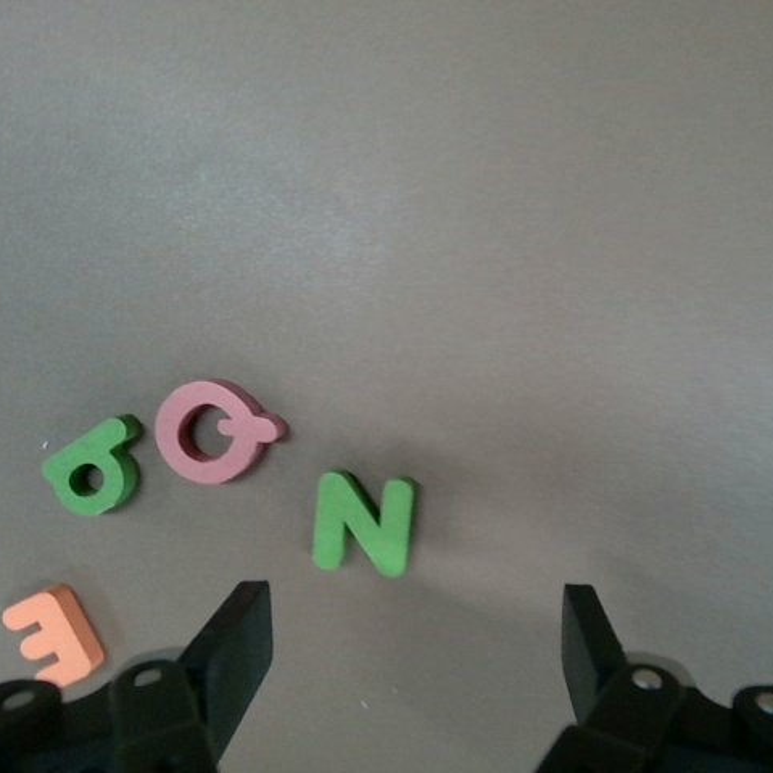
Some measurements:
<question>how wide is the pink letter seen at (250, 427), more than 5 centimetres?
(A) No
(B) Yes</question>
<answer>(A) No</answer>
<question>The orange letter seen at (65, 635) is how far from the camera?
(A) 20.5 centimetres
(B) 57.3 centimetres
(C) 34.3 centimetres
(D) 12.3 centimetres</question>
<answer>(A) 20.5 centimetres</answer>
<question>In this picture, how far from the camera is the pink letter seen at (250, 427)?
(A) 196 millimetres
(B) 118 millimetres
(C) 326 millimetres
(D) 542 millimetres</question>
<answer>(A) 196 millimetres</answer>
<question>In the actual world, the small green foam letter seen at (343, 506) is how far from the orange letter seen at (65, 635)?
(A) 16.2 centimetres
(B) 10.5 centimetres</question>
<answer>(B) 10.5 centimetres</answer>
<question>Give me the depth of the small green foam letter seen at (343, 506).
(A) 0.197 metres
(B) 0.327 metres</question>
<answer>(A) 0.197 metres</answer>
